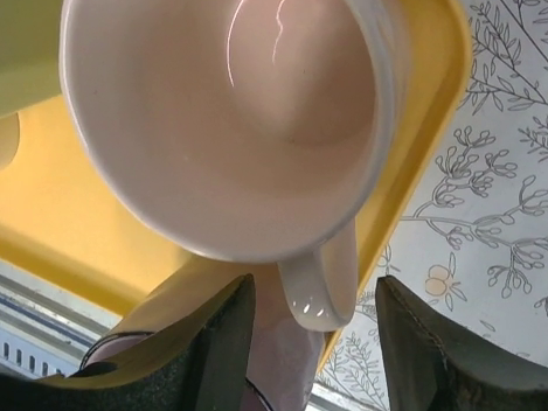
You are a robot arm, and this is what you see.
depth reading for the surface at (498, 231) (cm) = 19.3
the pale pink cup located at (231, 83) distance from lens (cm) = 19.4
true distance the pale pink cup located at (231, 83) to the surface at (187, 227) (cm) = 8.0
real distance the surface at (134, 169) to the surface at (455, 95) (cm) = 11.8
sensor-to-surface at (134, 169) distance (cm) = 13.9
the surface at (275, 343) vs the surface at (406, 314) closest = surface at (406, 314)
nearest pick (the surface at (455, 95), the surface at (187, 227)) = surface at (187, 227)
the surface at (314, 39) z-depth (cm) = 18.1
